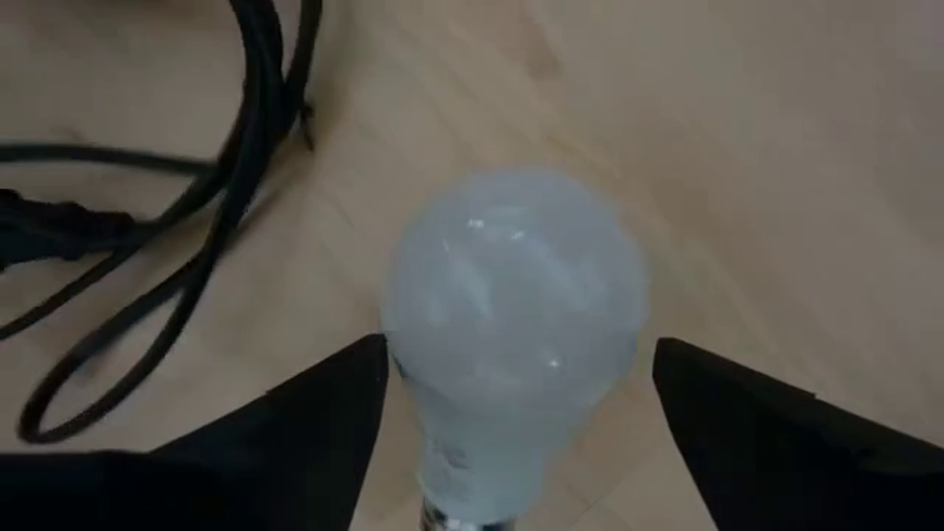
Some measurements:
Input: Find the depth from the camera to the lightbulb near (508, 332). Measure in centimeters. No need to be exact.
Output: Approximately 11 cm
